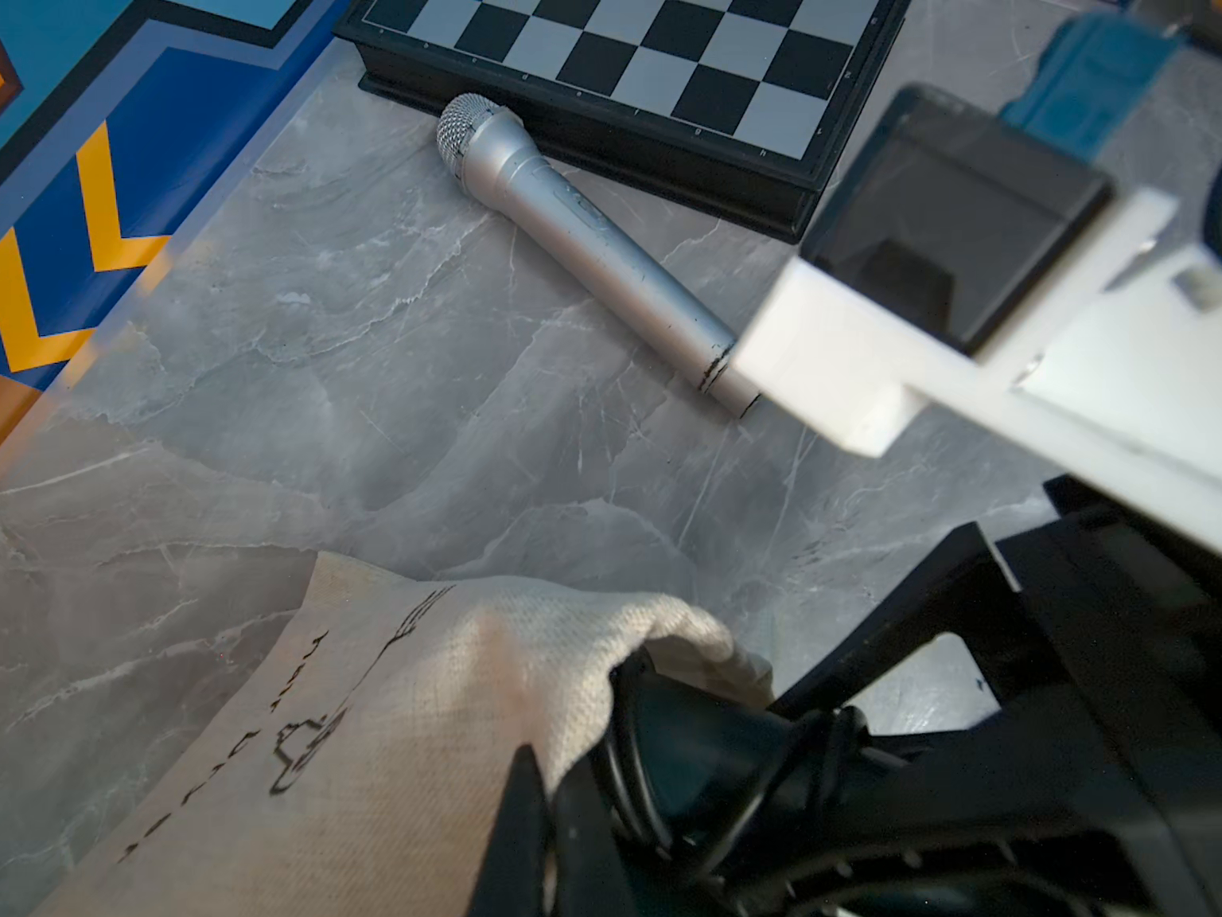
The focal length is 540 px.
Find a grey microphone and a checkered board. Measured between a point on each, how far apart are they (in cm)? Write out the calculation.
Grey microphone: pixel (497, 164), depth ~ 29.3 cm
Checkered board: pixel (736, 68), depth ~ 28.7 cm
Difference across the image ~ 13.6 cm
Depth difference = 29.3 - 28.7 = 0.6 cm
Straight-line distance = sqrt(difference across the image**2 + depth difference**2) = sqrt(13.6**2 + 0.6**2) = 13.6 cm
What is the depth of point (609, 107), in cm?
29.4
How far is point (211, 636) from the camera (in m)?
0.293
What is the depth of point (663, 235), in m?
0.312
